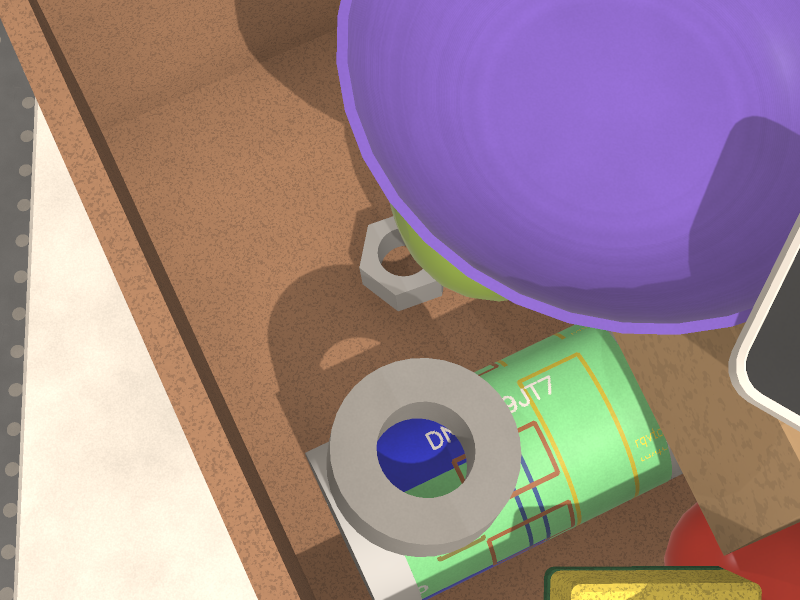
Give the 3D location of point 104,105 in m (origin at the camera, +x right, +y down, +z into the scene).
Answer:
(-0.121, -0.080, 0.624)

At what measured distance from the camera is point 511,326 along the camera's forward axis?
0.597 meters

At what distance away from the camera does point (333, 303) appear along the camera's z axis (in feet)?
1.984

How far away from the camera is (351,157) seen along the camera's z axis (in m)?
0.629

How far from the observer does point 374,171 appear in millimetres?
406

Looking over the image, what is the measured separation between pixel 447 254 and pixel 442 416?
0.117m

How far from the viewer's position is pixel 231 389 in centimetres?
59.3

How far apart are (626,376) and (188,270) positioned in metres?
0.192

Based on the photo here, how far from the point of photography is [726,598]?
1.522 feet

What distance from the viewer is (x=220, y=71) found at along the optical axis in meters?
0.641

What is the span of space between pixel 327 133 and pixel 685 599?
263mm

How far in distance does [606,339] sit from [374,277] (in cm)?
10.5

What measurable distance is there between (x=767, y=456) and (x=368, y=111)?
15.4 cm

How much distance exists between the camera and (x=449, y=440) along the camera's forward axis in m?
0.514

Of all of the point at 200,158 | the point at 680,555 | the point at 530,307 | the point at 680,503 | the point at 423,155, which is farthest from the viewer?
the point at 200,158

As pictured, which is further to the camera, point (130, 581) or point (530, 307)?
point (130, 581)

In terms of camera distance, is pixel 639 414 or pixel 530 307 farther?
pixel 639 414

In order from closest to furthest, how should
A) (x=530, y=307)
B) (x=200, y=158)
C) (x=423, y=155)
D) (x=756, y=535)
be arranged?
(x=530, y=307)
(x=423, y=155)
(x=756, y=535)
(x=200, y=158)

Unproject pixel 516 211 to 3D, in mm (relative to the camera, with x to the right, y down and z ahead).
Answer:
(34, -26, 443)

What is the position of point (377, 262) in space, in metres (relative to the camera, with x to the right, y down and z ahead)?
(-0.009, -0.015, 0.592)

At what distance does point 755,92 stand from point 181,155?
26.3 centimetres

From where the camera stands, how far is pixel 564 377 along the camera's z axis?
52.1 cm
